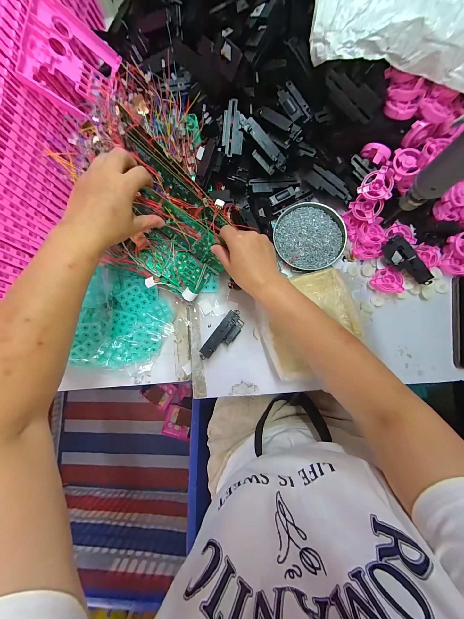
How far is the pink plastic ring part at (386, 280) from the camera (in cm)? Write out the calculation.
Edges: (368, 281), (403, 281)
Real span ≈ 6.5 cm
Apparent span = 403 - 368 = 35 px
Focal length ≈ 220 px
Distance from the camera = focal length * real span / apparent span = 220 * 6.5 / 35 = 40.9 cm
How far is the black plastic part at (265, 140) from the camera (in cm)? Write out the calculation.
Edges: (240, 113), (281, 171)
Real span ≈ 12.8 cm
Apparent span = sqrt((281 - 240)^2 + (171 - 113)^2) = 71 px
Distance from the camera = focal length * real span / apparent span = 220 * 12.8 / 71 = 39.7 cm
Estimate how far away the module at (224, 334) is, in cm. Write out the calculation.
Edges: (238, 311), (202, 359)
Real span ≈ 11.3 cm
Apparent span = sqrt((238 - 202)^2 + (359 - 311)^2) = 60 px
Distance from the camera = focal length * real span / apparent span = 220 * 11.3 / 60 = 41.4 cm
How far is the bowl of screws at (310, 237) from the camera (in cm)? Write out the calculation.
Edges: (272, 236), (347, 236)
Real span ≈ 14.5 cm
Apparent span = 347 - 272 = 75 px
Distance from the camera = focal length * real span / apparent span = 220 * 14.5 / 75 = 42.5 cm
